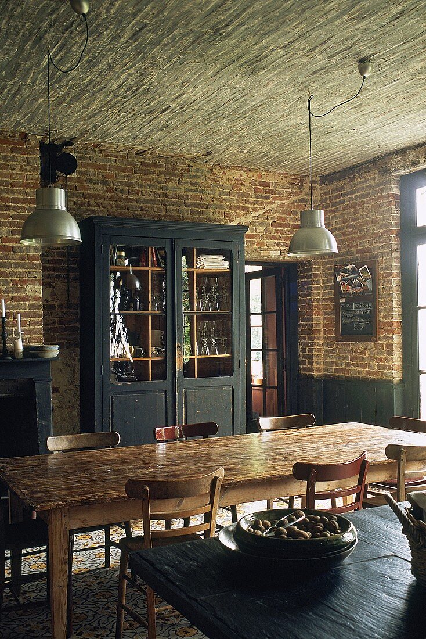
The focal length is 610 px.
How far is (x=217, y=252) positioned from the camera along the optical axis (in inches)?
237

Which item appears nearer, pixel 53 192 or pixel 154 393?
pixel 53 192

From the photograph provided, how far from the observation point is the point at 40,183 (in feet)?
18.1

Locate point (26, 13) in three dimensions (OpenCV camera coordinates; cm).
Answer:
(-101, -166, 329)

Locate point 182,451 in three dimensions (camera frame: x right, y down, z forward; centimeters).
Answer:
(-19, 81, 373)

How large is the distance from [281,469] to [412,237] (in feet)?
12.0

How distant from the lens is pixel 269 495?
3.17m

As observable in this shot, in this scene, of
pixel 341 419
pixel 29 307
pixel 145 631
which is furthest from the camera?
pixel 341 419

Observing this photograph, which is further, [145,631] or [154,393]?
[154,393]

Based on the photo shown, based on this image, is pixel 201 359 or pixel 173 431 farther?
pixel 201 359

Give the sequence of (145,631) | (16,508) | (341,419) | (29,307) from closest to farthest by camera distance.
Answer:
(145,631)
(16,508)
(29,307)
(341,419)

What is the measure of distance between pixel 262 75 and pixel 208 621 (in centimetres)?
364

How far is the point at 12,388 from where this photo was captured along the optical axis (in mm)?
4832

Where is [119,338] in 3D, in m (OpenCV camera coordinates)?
(-0.85, 0.18, 5.53)

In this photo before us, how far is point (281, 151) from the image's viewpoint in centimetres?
608

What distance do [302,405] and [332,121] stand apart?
3332 mm

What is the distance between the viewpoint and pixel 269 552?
160 centimetres

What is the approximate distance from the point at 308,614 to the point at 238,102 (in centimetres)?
402

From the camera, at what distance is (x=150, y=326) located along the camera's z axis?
5.68m

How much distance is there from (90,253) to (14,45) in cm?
211

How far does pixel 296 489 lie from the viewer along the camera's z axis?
3.22 m

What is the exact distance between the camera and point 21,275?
17.3ft

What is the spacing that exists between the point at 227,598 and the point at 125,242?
4338mm
